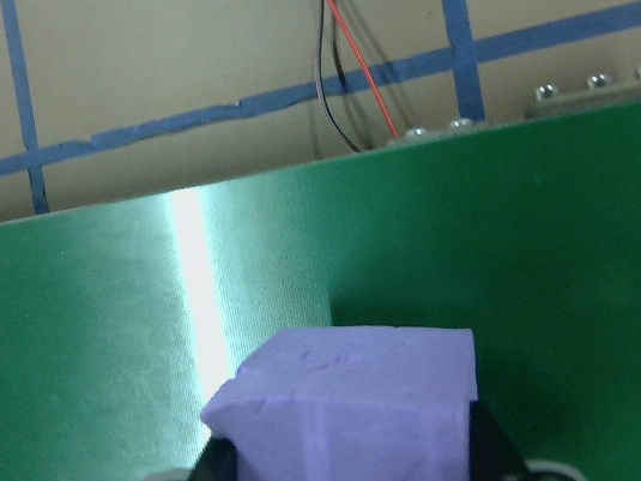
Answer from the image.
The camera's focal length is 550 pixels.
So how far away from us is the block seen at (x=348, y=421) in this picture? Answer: 13.6 cm.
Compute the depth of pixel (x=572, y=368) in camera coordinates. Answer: 16.8 cm.
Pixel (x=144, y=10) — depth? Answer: 27.8 cm.
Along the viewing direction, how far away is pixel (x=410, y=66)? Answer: 24.1 cm.
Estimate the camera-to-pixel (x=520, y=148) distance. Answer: 16.5 cm.
